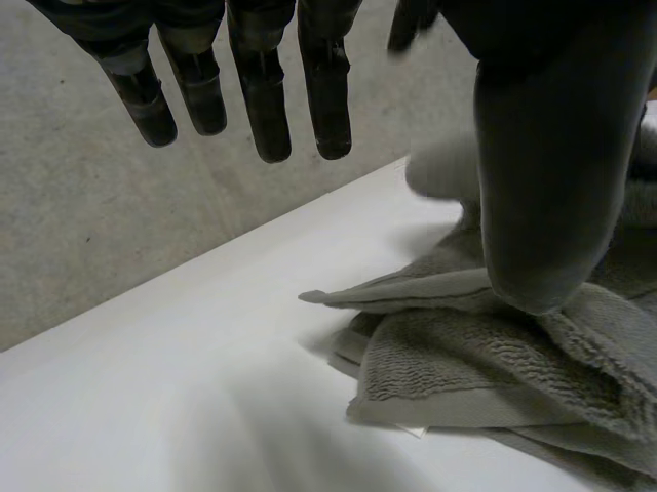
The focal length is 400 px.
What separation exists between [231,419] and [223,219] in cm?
49.0

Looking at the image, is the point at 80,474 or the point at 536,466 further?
the point at 80,474

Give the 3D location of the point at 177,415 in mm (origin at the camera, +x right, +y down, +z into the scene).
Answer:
(-117, 127, 306)

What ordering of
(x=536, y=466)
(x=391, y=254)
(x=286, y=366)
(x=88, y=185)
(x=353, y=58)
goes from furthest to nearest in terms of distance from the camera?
(x=353, y=58) → (x=88, y=185) → (x=391, y=254) → (x=286, y=366) → (x=536, y=466)

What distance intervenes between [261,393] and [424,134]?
787 mm

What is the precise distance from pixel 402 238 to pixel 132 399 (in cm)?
32.5

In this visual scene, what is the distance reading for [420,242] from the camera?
454mm

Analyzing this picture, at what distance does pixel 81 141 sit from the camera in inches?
23.44

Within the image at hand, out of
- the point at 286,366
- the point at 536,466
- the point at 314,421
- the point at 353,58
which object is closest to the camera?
the point at 536,466

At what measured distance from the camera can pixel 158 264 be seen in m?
0.677

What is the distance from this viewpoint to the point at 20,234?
574 mm

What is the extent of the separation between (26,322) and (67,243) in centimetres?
13.0

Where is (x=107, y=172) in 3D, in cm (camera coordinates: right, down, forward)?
(-34.3, -11.9, 61.9)

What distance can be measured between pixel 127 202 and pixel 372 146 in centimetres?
49.2

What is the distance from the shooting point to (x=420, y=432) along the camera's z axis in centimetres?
22.2

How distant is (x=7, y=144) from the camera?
21.72 inches

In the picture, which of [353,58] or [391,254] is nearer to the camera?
[391,254]

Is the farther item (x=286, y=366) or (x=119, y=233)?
(x=119, y=233)

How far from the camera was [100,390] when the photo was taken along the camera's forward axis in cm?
38.2

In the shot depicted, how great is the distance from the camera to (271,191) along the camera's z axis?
76.3 centimetres

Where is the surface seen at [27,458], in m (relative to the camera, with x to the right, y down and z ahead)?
(-0.242, 0.168, 0.321)

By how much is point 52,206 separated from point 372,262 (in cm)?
48.4

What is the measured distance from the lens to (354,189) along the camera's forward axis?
779mm
